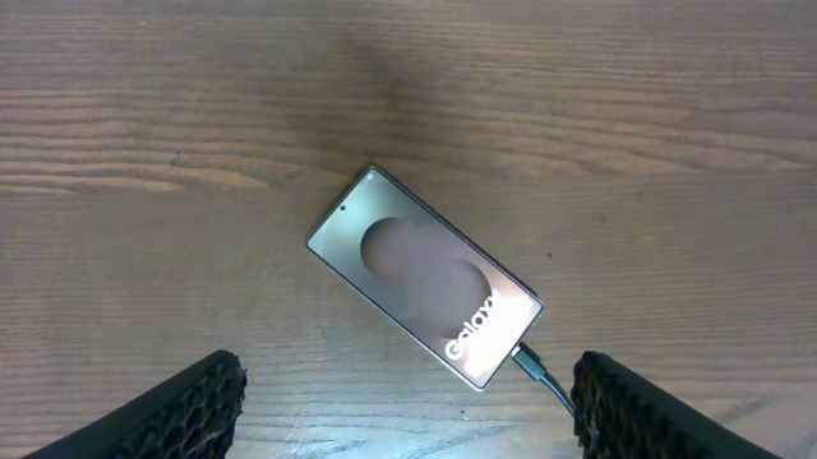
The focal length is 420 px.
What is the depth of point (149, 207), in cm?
29.3
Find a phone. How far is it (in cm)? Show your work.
Position in the image: (398, 253)
Endpoints: (337, 203), (513, 347)
Apparent size = √((513 − 337)² + (347 − 203)²) = 227 px
Actual size ≈ 16.0 cm
Distance from the camera = focal length × actual size / apparent size = 420 × 16.0 / 227 = 29.6 cm
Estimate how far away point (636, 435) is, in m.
0.076
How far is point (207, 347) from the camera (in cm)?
28.1
